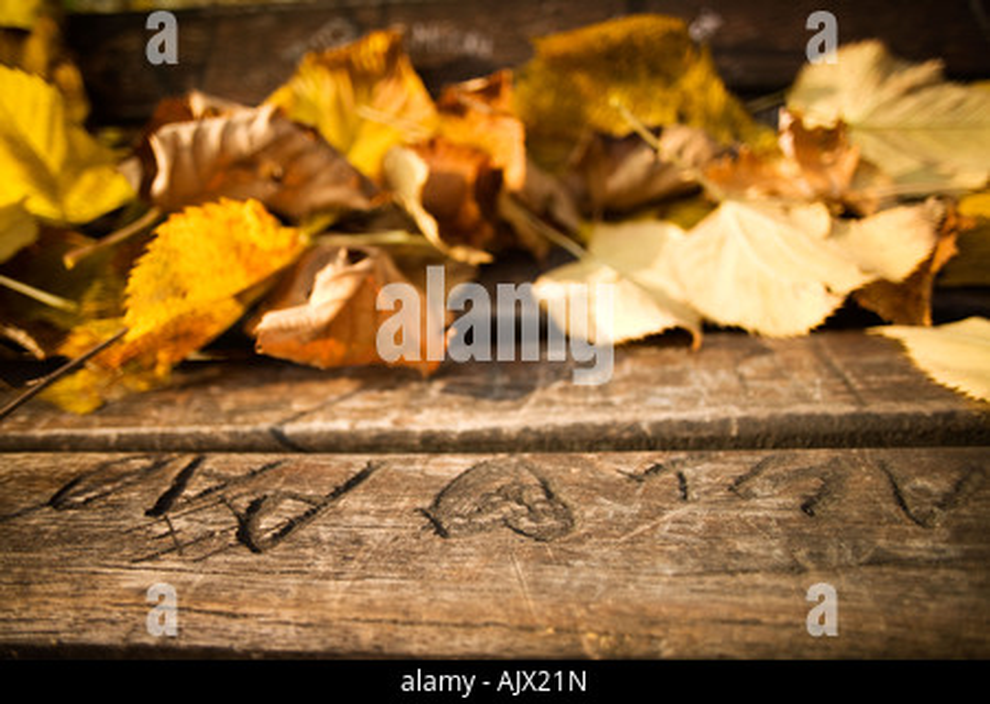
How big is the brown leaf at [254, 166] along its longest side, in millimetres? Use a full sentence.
The estimated length of the brown leaf at [254, 166] is 71 mm.

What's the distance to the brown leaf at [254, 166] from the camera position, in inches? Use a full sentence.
The brown leaf at [254, 166] is at a depth of 9.0 in.

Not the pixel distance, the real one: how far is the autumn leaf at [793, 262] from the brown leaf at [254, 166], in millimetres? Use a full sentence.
The estimated distance from the brown leaf at [254, 166] to the autumn leaf at [793, 262] is 177 mm.

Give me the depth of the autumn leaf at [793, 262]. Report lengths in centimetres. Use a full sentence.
The autumn leaf at [793, 262] is at a depth of 22.5 cm.

